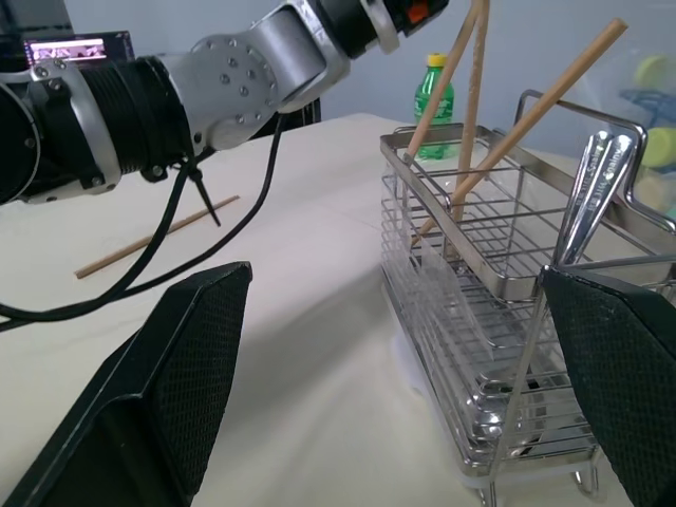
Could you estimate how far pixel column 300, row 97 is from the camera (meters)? 0.258 meters
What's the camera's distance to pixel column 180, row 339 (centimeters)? 6.4 centimeters
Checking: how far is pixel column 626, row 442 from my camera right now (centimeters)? 7.0 centimeters
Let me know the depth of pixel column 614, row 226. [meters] 0.185 meters
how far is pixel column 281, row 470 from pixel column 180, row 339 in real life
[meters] 0.208 meters
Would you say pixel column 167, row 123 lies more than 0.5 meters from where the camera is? no
